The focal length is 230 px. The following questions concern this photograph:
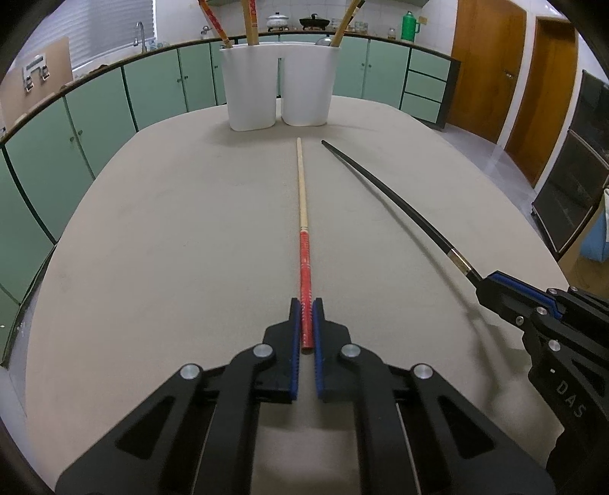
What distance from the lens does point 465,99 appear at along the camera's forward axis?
1757mm

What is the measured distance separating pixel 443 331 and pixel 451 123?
2.95 meters

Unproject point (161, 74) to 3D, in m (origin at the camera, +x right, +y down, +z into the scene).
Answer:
(-0.996, -1.208, 1.027)

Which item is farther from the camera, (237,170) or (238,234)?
(237,170)

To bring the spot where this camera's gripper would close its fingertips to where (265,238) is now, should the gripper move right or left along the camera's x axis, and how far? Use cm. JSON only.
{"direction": "left", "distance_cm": 2.8}

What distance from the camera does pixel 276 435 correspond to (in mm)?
83

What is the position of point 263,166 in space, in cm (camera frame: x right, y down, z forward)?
(-4.2, -8.2, 21.9)

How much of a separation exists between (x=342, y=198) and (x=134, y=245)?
0.18 metres

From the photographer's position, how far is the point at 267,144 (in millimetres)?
254

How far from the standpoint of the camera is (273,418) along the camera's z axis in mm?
89

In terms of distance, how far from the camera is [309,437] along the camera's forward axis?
0.08 m

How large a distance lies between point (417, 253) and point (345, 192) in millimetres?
80

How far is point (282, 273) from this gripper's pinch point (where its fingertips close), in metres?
0.03

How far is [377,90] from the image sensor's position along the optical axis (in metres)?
1.70

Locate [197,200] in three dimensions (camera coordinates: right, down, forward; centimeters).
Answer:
(-9.4, -4.2, 18.5)

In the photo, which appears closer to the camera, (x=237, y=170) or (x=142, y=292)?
(x=142, y=292)

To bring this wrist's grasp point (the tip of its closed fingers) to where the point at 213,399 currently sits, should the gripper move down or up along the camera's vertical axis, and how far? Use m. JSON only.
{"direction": "down", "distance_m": 0.017}

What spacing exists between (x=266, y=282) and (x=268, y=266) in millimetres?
12

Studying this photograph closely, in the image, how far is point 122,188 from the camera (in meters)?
0.20

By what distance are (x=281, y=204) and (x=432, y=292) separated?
0.13 metres

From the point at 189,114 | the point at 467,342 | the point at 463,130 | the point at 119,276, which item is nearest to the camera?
the point at 467,342

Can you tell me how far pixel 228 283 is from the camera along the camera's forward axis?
0.447ft

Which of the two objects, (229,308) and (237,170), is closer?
(229,308)

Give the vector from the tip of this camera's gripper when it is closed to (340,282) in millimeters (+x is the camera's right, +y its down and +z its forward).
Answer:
(21, -15, 8)

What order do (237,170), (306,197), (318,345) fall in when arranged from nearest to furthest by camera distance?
(318,345) → (306,197) → (237,170)

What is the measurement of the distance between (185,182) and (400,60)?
2.17 metres

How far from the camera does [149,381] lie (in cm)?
9.2
